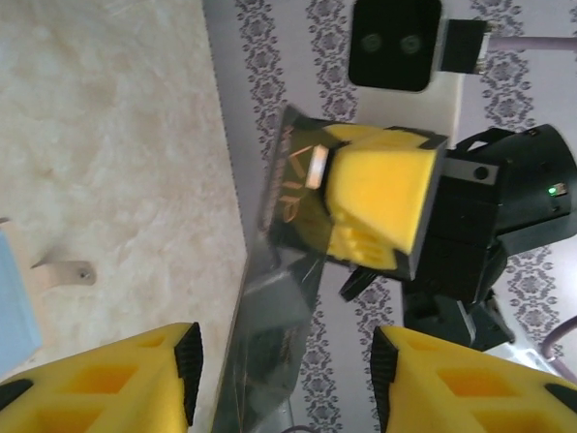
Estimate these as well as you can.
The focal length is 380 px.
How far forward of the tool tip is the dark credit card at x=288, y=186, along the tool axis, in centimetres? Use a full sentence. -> In the pointing direction, the distance still to close between the jaws and the dark credit card at x=288, y=186 is 2.4cm.
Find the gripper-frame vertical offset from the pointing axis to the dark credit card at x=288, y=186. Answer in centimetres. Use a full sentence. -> The up/down offset of the dark credit card at x=288, y=186 from the tool axis, in gripper coordinates, is 3.1cm up.
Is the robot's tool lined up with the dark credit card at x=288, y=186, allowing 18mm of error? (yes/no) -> no
